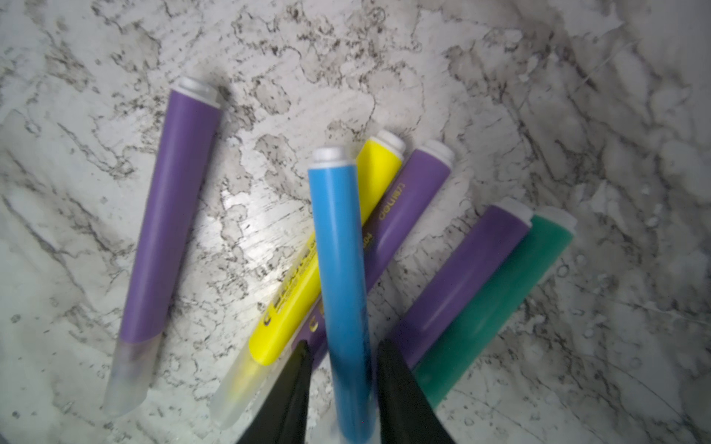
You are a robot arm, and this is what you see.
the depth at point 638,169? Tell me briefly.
It's roughly 4.0 in from the lens.
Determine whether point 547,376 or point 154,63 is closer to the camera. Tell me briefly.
That would be point 154,63.
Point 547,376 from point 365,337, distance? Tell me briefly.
Estimated: 4.0 in.
